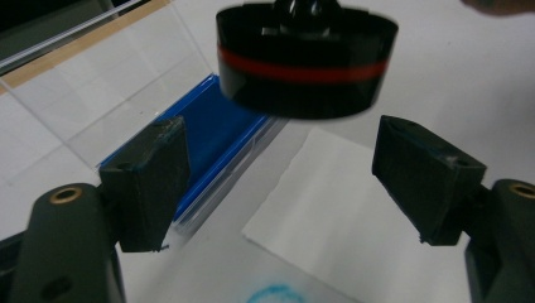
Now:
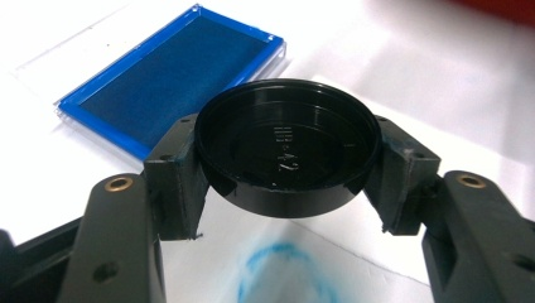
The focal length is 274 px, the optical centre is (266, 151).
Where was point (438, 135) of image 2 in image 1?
hidden
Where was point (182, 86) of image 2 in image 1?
[196, 145]
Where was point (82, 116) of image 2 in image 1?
hidden
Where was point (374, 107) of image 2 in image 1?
hidden
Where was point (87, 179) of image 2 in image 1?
hidden
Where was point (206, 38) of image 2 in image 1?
[218, 102]
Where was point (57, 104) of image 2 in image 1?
[98, 166]
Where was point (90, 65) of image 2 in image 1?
[126, 130]
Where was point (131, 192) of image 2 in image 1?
on the gripper
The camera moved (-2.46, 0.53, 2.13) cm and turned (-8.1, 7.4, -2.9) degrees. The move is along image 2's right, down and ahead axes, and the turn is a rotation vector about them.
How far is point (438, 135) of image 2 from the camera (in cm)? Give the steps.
Match in image 1: hidden, so can't triangulate
Depth by eye ≈ 18.1 cm
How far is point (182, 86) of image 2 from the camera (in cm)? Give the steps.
Match in image 1: (196, 145)
Lens distortion: small
Without the rotation = (196, 145) rotated by (8.1, -7.4, 2.9) degrees = (157, 100)
Parallax in x = 157 - 182 = -25 px
Pixels from centre = 157 - 266 = -109 px
Depth = (focal length · move right - pixels from centre · move ahead) / parallax = (274 · (-2.46) - (-109) · 2.13) / (-25) = (-674.04 - (-232.17)) / (-25) = -441.87 / (-25) = 17.7 cm
